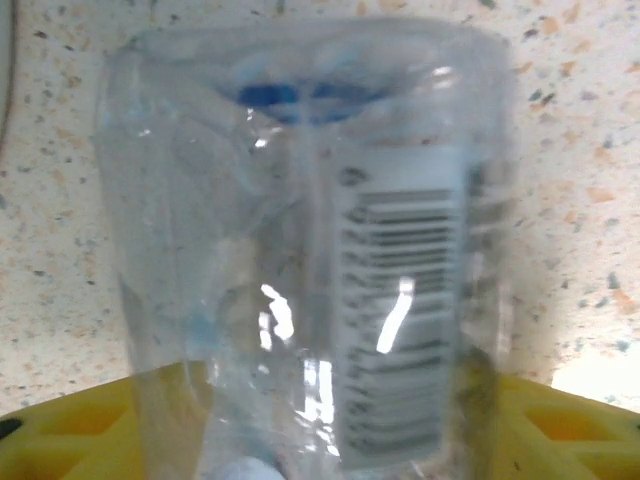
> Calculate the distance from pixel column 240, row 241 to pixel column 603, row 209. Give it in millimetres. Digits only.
72
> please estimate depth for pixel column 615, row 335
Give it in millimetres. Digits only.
79
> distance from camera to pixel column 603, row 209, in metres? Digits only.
0.074
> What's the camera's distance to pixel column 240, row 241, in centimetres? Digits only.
8.5
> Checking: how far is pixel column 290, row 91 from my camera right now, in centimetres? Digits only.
7.4
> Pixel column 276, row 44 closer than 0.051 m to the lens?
no
